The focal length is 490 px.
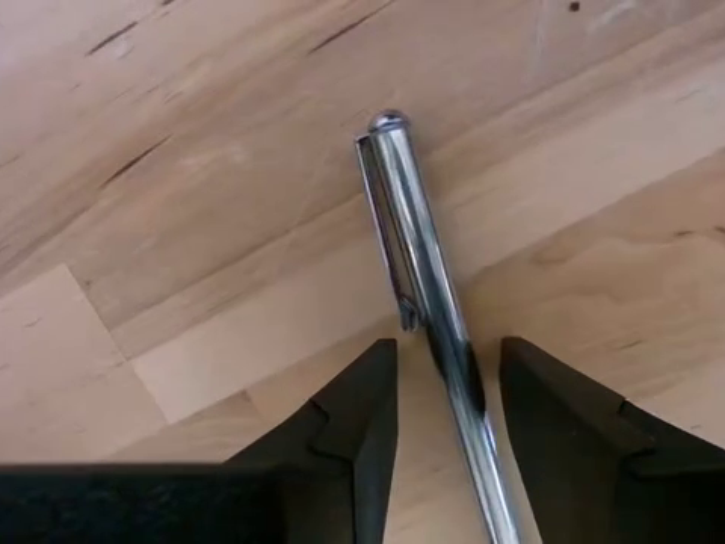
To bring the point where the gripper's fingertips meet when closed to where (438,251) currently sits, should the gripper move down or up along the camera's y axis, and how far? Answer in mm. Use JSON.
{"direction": "up", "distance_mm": 24}

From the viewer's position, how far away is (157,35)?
0.321 feet

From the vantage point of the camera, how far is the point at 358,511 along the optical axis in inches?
2.64

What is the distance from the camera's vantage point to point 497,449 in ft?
0.343

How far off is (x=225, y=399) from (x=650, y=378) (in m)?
0.092

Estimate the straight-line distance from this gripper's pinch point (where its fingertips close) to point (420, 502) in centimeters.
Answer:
3.3

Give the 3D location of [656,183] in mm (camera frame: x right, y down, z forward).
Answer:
(58, -18, 92)

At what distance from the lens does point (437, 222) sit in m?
0.098

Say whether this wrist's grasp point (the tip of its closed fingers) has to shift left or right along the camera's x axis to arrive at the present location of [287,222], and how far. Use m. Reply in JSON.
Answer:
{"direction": "left", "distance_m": 0.035}

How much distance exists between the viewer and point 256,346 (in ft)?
0.351

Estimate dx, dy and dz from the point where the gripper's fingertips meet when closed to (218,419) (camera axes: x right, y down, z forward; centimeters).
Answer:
(-5.1, 1.3, 0.3)

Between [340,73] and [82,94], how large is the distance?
0.170 ft

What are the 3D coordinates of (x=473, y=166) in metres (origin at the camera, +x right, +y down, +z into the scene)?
(0.022, -0.021, 0.096)

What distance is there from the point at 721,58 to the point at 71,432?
0.157 m

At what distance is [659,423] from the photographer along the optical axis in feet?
0.207

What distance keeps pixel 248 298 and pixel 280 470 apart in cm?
7.1

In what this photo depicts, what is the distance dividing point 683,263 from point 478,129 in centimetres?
5.0

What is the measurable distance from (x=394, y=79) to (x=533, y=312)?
0.178 ft

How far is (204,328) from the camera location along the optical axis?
108 mm

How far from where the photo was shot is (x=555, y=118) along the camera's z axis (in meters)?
0.092

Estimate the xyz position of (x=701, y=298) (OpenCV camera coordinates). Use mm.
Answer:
(70, 5, 95)

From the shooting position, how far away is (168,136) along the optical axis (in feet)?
0.332
